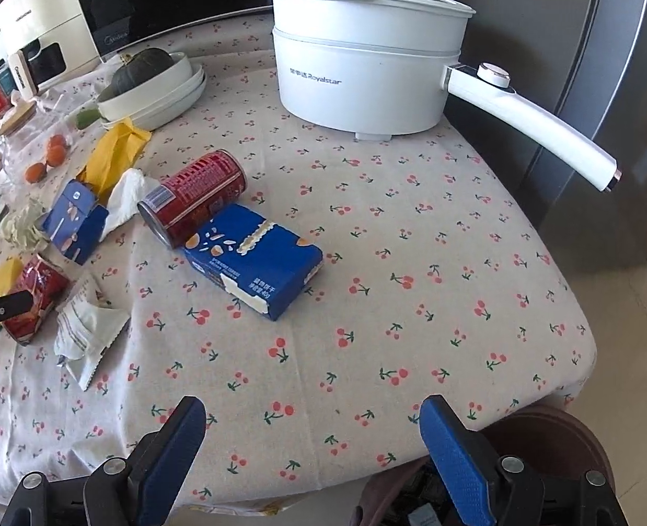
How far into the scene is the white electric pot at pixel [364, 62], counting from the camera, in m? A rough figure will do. 0.27 m
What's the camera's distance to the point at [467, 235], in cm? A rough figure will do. 27 cm
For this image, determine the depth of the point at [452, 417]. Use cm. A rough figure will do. 9 cm
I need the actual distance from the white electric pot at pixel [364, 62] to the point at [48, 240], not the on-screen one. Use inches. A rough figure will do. 16 in
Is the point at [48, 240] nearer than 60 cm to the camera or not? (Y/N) Y
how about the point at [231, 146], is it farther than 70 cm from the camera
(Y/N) N
